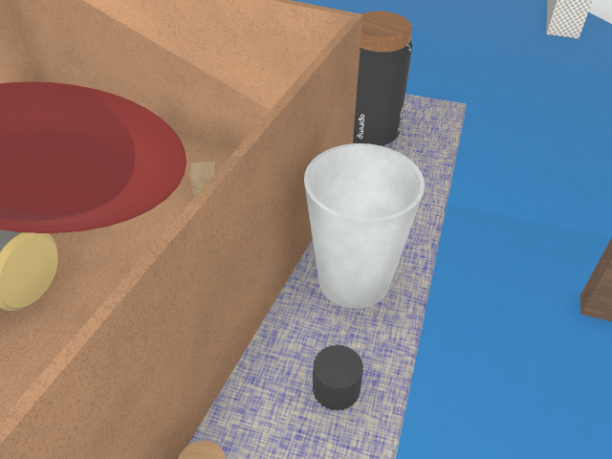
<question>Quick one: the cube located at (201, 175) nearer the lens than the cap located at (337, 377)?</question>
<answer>No.</answer>
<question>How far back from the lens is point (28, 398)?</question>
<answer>Around 8.9in.</answer>
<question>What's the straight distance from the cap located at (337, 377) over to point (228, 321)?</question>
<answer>Around 3.3in.</answer>
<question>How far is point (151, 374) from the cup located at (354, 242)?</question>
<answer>Around 6.4in.</answer>
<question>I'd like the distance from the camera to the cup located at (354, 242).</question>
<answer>Around 15.8in.</answer>
